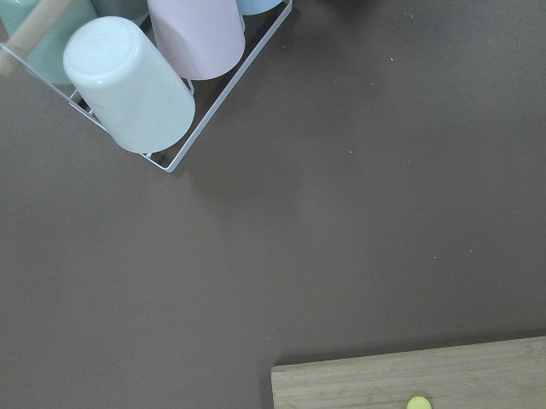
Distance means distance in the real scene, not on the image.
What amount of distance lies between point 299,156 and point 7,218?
1.017ft

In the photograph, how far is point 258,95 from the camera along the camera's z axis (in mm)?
420

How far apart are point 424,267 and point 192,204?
0.24m

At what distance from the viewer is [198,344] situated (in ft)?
1.27

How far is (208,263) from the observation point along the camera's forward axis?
398mm

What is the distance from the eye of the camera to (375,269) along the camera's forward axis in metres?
0.39

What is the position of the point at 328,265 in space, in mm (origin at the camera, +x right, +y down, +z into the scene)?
(55, 58, 394)

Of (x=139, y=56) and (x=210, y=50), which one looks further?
(x=210, y=50)

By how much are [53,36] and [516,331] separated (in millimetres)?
472

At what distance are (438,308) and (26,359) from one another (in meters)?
0.41

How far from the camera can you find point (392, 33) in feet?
1.39

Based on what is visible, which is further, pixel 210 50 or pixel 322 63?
pixel 322 63

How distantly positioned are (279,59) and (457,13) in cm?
19.8

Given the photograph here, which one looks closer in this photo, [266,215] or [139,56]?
[139,56]

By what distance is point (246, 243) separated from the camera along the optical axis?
0.40 m

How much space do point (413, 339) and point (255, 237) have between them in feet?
0.60

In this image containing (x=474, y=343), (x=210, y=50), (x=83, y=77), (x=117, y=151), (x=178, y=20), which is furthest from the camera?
(x=117, y=151)

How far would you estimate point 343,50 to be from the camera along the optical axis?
423 mm

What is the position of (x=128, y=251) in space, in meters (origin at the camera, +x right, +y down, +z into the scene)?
(-0.147, 0.046, 0.402)

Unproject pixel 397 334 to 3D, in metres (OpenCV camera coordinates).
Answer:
(0.119, 0.123, 0.382)

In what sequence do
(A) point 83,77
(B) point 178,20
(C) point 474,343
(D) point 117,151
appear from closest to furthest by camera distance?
(A) point 83,77 → (B) point 178,20 → (C) point 474,343 → (D) point 117,151

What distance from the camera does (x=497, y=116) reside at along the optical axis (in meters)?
0.41

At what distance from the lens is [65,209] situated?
0.41 m
